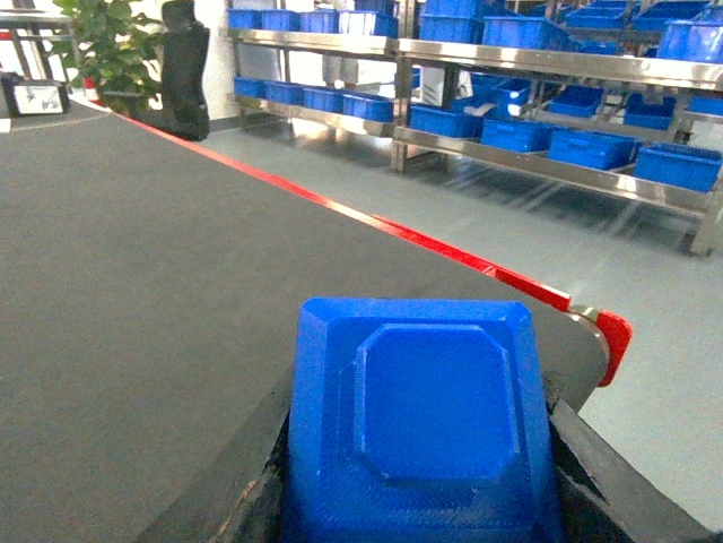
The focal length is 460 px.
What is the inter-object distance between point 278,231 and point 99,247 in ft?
0.779

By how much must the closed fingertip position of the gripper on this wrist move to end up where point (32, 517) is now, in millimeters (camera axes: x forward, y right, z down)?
(183, -219, 123)

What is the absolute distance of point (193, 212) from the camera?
730mm

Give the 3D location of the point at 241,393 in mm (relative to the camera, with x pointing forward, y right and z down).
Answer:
(383, -110, 92)

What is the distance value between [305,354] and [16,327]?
1.657ft

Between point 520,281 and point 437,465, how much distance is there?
1.754 ft

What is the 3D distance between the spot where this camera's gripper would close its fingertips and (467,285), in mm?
460

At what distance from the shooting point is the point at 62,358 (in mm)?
413

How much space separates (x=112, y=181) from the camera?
0.839 metres

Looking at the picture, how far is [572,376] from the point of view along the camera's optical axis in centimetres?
43.5

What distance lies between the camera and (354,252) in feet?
2.029

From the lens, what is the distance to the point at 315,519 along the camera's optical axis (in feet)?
0.220

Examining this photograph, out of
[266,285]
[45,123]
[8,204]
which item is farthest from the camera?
[45,123]

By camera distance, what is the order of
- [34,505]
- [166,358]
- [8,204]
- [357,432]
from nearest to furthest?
[357,432]
[34,505]
[166,358]
[8,204]

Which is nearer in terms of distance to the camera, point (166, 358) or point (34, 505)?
point (34, 505)

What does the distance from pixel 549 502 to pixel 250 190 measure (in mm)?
812

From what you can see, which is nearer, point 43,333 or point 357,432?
point 357,432

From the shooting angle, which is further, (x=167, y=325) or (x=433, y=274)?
(x=433, y=274)

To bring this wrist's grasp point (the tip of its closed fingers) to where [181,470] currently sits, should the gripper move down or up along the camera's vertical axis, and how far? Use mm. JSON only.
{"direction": "down", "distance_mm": 107}

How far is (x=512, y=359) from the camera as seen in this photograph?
0.252 ft

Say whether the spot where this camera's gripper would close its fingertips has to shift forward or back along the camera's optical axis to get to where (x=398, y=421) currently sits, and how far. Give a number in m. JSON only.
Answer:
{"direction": "back", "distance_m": 0.031}

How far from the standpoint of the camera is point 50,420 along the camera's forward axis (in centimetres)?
34.9

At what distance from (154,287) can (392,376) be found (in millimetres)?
520

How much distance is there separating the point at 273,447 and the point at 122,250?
0.628m

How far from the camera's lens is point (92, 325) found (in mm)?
458

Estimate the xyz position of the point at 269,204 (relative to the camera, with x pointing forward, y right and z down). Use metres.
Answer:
(0.763, -0.172, -0.131)

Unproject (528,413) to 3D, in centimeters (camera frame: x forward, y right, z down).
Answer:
(7.4, 2.5, 2.1)
